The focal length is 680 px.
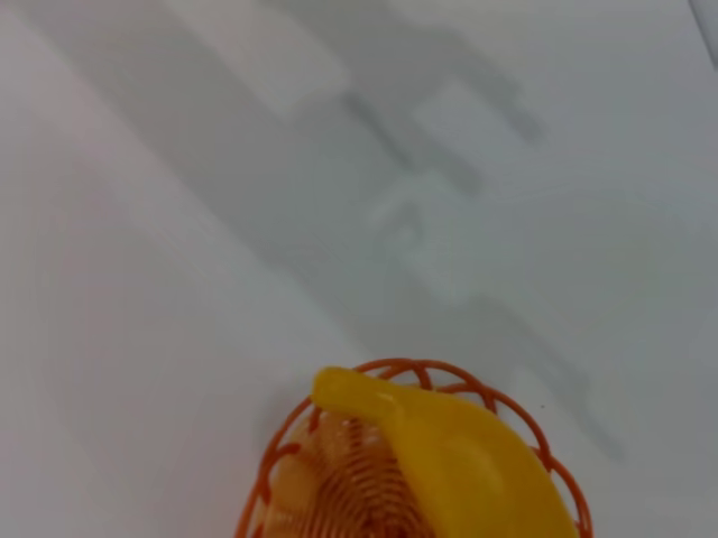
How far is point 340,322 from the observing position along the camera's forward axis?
281mm

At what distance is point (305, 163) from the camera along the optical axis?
0.311 m

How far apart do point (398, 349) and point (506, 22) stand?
0.224 meters

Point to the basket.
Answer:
(281, 470)

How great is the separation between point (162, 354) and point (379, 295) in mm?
93

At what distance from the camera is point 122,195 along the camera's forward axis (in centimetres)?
27.5

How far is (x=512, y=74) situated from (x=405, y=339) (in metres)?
0.181

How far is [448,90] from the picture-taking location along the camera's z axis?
36.1 centimetres

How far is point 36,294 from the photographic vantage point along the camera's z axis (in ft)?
0.811

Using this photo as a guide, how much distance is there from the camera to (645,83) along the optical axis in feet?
1.376

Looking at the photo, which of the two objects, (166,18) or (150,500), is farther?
(166,18)

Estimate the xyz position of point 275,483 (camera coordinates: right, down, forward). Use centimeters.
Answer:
(-3.2, 7.6, 24.3)

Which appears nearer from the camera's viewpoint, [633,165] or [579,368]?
[579,368]

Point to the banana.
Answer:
(449,448)

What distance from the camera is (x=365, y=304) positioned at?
289mm

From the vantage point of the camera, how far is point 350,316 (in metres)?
0.284

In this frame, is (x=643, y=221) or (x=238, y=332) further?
(x=643, y=221)

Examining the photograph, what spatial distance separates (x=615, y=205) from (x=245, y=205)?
199 millimetres

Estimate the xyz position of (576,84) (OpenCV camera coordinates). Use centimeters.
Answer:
(12.2, -10.8, 39.7)
